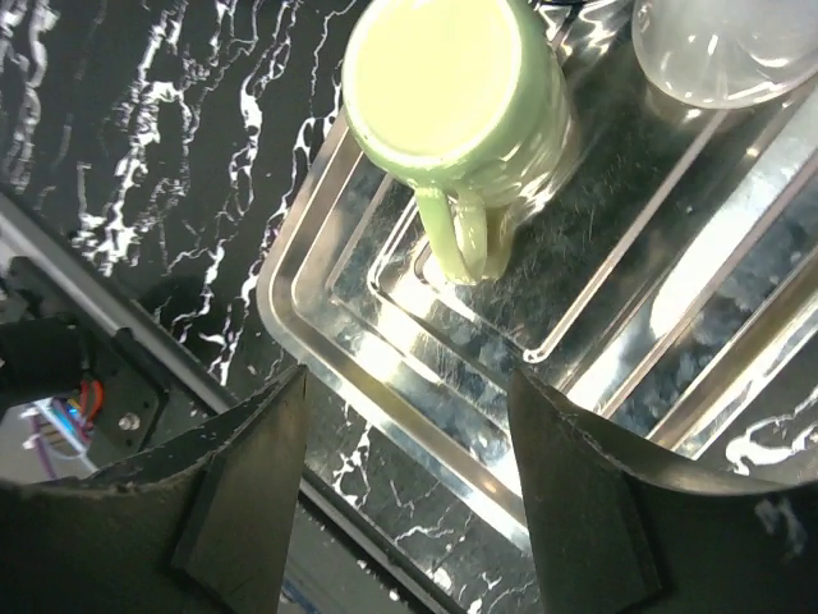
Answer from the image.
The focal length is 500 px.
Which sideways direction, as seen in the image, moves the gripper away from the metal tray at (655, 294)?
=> left
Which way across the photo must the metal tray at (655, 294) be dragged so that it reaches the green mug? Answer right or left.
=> left
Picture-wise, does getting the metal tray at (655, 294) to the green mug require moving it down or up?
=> up
